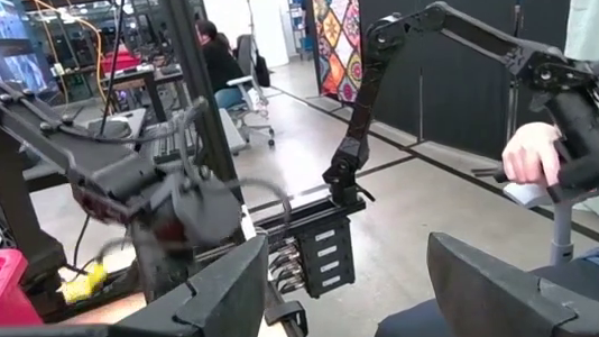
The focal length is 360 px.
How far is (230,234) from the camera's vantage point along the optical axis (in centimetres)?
34.5

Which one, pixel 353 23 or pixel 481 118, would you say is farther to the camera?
pixel 353 23

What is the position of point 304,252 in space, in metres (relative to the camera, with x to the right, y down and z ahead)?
(0.011, 0.184, 0.793)

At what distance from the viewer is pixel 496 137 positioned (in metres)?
2.62

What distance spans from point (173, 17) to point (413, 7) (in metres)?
2.85

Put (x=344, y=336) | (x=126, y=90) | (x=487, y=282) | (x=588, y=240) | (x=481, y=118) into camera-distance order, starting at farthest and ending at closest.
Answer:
(x=126, y=90)
(x=481, y=118)
(x=588, y=240)
(x=344, y=336)
(x=487, y=282)

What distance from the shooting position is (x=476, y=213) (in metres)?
2.17

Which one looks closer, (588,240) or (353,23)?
(588,240)

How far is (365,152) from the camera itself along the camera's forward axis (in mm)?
787

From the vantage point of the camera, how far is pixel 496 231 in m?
1.98

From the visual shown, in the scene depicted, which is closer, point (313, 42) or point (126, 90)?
point (126, 90)

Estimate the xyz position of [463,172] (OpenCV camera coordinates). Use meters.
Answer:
(1.231, 0.030, 2.673)

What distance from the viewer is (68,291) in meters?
0.68

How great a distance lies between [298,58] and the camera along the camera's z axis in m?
5.98

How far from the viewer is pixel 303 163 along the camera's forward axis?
10.853ft

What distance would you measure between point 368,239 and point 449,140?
1.43m

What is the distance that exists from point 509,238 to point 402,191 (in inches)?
31.75

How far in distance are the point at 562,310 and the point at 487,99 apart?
2.90m

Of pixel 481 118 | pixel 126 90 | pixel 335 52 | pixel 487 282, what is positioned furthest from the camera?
pixel 335 52

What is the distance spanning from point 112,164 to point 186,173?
0.09 m

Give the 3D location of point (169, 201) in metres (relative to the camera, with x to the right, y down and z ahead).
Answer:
(-0.119, 0.031, 0.336)

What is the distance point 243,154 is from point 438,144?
1.88 metres

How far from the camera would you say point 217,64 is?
3410 mm
